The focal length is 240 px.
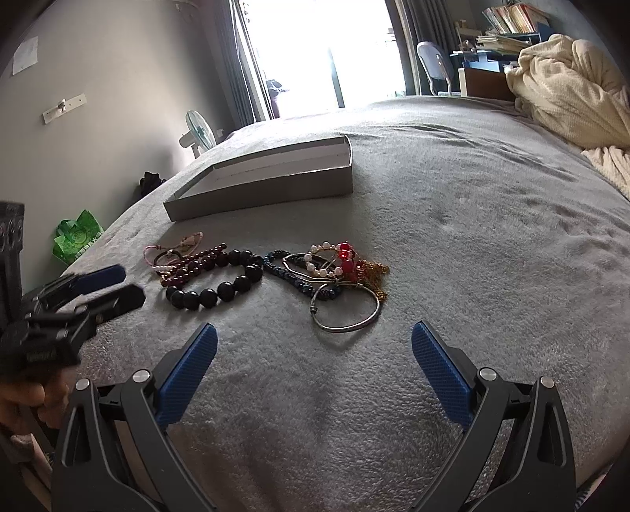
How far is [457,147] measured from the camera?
37.0cm

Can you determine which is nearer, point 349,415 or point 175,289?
point 349,415

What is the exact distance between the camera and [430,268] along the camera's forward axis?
0.554ft

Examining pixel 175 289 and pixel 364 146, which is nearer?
pixel 175 289

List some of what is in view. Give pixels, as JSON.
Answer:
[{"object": "metal bangle", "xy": [347, 311]}]

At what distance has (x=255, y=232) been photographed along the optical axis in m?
0.26

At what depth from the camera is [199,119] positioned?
61.33 inches

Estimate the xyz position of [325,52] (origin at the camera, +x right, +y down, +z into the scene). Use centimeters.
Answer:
(15.0, -230.6, 197.8)

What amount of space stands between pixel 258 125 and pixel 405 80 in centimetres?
194.2

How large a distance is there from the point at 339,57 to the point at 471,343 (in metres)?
3.00

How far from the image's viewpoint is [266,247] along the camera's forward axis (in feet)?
0.77

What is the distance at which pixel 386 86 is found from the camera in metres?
2.11

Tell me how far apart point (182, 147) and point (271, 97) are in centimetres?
142.7

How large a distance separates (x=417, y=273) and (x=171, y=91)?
92.55 inches

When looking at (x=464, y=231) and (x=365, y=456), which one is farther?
(x=464, y=231)

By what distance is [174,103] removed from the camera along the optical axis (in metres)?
1.53

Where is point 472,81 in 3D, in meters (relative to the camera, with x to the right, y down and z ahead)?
(0.781, -0.862, 0.740)

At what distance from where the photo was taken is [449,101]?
2.570 feet
